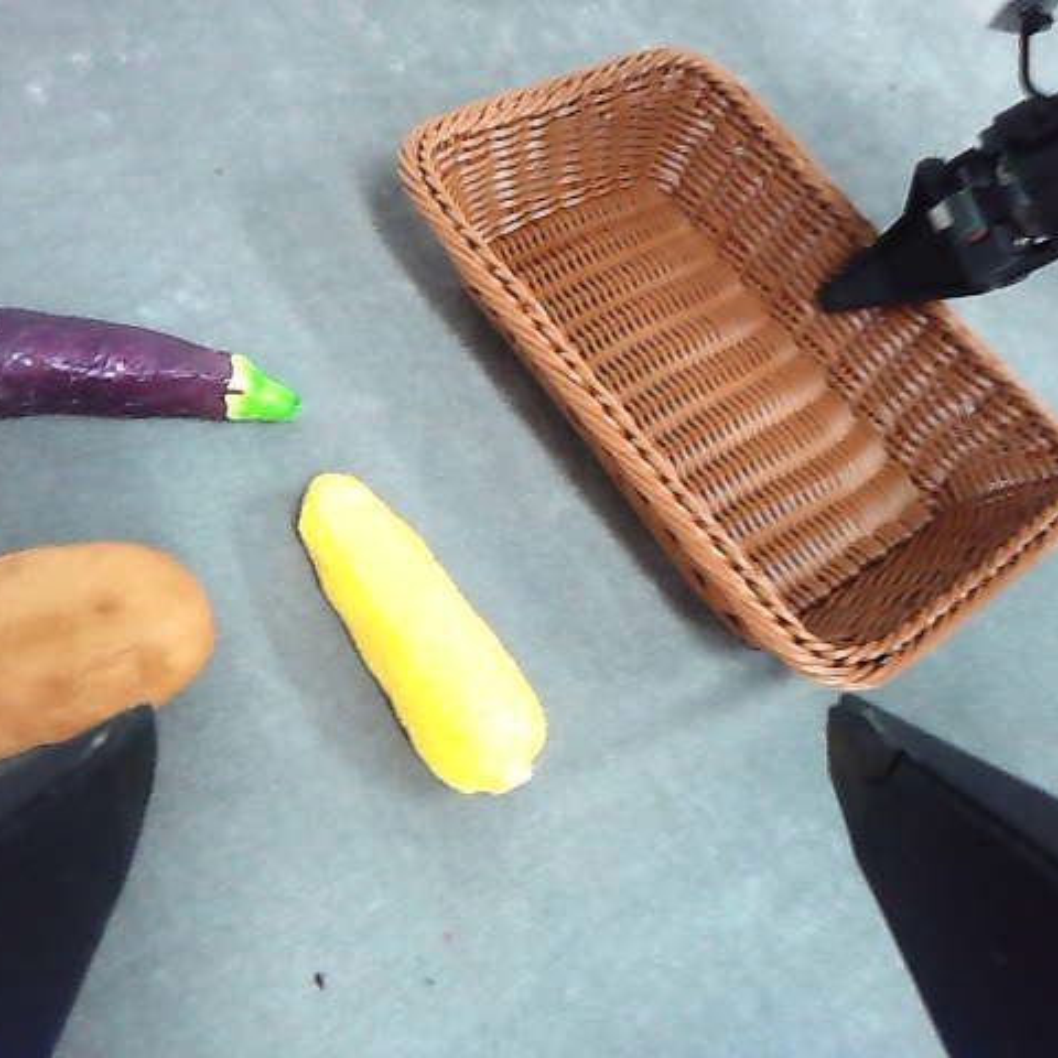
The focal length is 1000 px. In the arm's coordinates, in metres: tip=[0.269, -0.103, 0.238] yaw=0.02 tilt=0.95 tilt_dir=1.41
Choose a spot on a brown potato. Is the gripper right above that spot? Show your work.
Brown potato: at (45, 640)
Going straight down, the gripper lands at: (323, 995)
Error right in the picture ≈ -0.093 m
Error up in the picture ≈ 0.084 m
Picture right, in the arm's axes = (cos(yaw), sin(yaw)) = (cos(0.02), sin(0.02)) = (1.000, 0.020)
Picture up, in the arm's axes = (-sin(yaw), cos(yaw)) = (-0.020, 1.000)
Move = error right * picture right + error up * picture up = -0.093 * (1.000, 0.020) + 0.084 * (-0.020, 1.000) = (-0.095, 0.082) m
Goal = tip + move = (0.269, -0.103) + (-0.095, 0.082) = (0.174, -0.021) m
Distance to move = sqrt((-0.095)^2 + 0.082^2) = 0.125 m
Lined up (within 0.02 m)? 0.125 >= 0.02, so no
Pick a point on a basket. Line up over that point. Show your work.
Basket: at (847, 474)
Going straight down, the gripper lands at: (323, 995)
Error right in the picture ≈ 0.224 m
Error up in the picture ≈ 0.229 m
Picture right, in the arm's axes = (cos(yaw), sin(yaw)) = (cos(0.02), sin(0.02)) = (1.000, 0.020)
Picture up, in the arm's axes = (-sin(yaw), cos(yaw)) = (-0.020, 1.000)
Move = error right * picture right + error up * picture up = 0.224 * (1.000, 0.020) + 0.229 * (-0.020, 1.000) = (0.219, 0.233) m
Goal = tip + move = (0.269, -0.103) + (0.219, 0.233) = (0.488, 0.130) m
Distance to move = sqrt(0.219^2 + 0.233^2) = 0.320 m
Lined up to begin with (within 0.02 m)? 0.320 >= 0.02, so no
